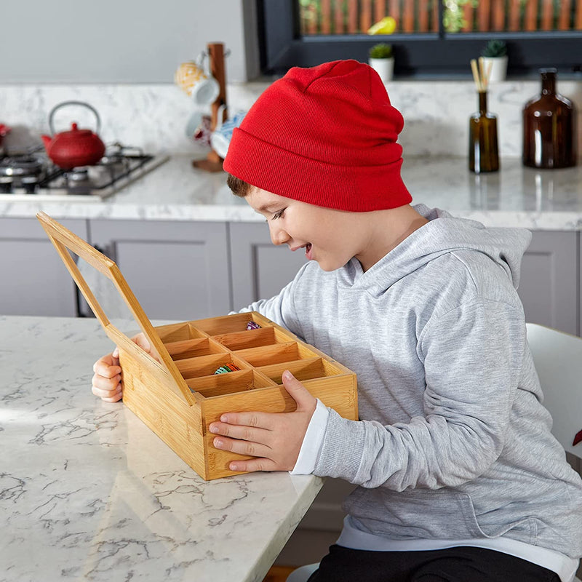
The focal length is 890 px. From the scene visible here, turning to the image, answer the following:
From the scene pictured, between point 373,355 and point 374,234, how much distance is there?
0.18m

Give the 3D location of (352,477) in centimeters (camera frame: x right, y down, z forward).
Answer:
(7, 22, 105)

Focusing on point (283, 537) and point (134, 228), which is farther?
point (134, 228)

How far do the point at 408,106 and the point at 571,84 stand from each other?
49 cm

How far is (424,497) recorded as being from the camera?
4.11 feet

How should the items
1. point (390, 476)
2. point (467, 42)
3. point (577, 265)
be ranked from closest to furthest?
point (390, 476), point (577, 265), point (467, 42)

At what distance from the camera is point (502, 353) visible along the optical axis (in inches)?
44.0

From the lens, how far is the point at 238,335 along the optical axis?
1.23 m

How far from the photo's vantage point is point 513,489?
1.24 m

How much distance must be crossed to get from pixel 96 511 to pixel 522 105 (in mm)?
2139

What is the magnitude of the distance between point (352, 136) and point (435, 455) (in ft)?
1.39

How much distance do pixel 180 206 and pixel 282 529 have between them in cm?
152

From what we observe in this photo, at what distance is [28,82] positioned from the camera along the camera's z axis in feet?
9.93

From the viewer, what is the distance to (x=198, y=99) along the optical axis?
2721mm

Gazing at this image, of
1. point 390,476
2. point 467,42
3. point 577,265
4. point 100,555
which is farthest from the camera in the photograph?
point 467,42

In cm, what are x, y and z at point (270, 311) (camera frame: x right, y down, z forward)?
(-3, 3, 147)

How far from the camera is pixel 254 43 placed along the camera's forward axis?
2920 mm

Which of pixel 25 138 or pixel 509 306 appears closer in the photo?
pixel 509 306

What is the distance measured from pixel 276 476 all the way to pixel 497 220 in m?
1.30

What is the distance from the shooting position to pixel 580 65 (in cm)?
272

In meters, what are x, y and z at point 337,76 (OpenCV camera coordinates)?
(0.06, -0.29, 1.18)

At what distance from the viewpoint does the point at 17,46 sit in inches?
118

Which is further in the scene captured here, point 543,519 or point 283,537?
point 543,519
